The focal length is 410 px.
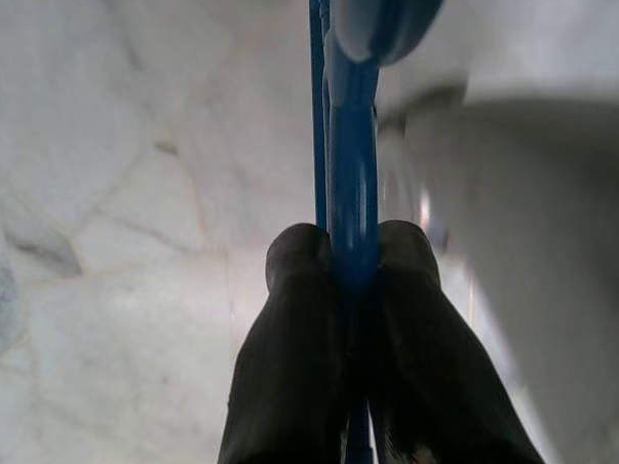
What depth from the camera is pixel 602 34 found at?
0.50m

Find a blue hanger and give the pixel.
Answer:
(351,155)

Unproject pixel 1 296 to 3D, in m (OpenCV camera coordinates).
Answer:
(-0.467, 0.097, 0.614)

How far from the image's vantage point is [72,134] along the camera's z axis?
1.828ft

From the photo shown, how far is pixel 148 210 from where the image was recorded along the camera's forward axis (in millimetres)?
577

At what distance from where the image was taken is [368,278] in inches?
2.97

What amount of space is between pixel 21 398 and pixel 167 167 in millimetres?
457

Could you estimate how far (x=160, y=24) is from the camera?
1.726ft

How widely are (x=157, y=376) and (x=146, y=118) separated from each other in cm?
39.0

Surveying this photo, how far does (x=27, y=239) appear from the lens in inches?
23.16

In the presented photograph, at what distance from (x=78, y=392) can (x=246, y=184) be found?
0.44 metres

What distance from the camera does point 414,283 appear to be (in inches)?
2.78

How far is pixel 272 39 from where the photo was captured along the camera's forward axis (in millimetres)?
526

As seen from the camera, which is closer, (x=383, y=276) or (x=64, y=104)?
(x=383, y=276)

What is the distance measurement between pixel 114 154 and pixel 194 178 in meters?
0.12

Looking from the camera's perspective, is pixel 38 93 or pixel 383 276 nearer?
pixel 383 276

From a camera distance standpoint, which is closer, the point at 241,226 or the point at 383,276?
the point at 383,276

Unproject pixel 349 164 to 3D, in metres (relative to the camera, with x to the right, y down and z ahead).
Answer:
(0.007, -0.012, 0.072)
